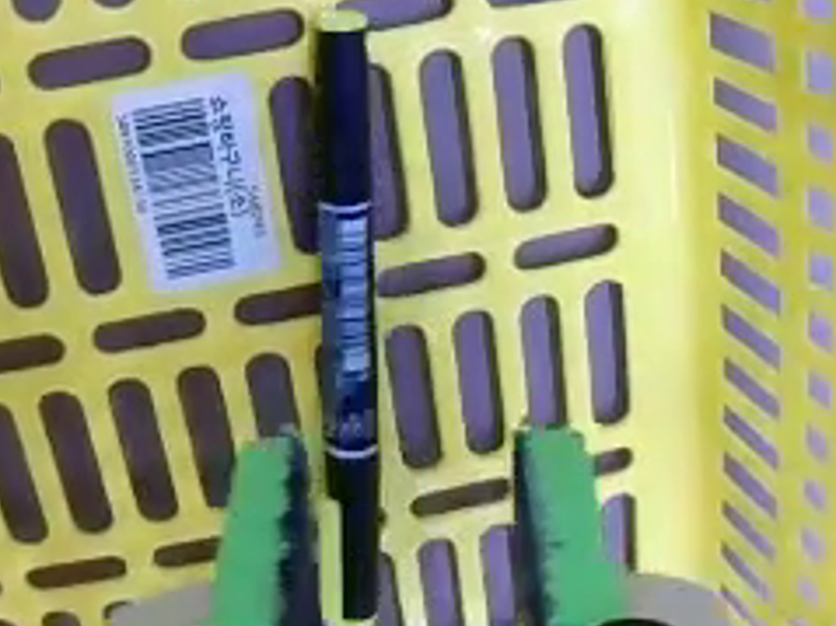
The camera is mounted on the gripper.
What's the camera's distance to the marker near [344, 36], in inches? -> 8.4 inches, roughly.
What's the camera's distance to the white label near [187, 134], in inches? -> 8.9 inches, roughly.
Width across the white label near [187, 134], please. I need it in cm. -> Just about 2.4 centimeters.
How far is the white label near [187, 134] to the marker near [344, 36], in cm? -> Approximately 3.5 centimeters.
